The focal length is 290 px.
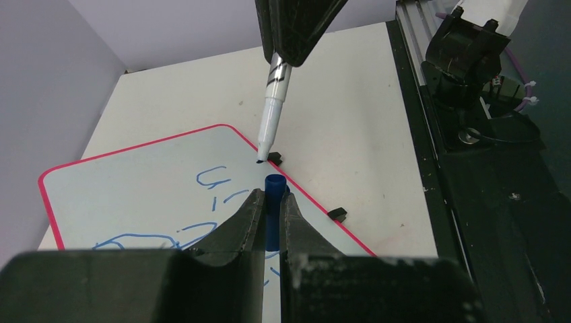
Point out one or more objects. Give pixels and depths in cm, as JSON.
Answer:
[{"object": "marker", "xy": [273, 111], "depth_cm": 13.4}]

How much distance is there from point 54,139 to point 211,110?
1.113ft

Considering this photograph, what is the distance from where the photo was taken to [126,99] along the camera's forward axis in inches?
28.87

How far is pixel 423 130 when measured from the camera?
47.6cm

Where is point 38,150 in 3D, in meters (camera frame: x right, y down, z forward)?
(-0.496, -0.030, 0.580)

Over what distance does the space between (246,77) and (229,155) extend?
251 millimetres

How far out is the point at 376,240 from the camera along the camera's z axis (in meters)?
0.405

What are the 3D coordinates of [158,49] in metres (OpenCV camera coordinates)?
(-0.337, -0.312, 0.779)

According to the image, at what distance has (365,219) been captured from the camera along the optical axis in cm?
42.5

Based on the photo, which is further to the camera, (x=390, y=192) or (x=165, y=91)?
(x=165, y=91)

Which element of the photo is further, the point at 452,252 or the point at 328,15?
the point at 452,252

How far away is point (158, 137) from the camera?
24.76 inches

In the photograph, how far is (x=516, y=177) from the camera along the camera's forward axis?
39.7cm

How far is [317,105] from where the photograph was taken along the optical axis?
0.560m

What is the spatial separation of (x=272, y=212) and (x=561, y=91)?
0.552 metres

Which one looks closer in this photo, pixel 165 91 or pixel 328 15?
pixel 328 15

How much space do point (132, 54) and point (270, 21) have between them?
81.7 centimetres

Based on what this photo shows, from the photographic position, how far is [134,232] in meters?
0.340
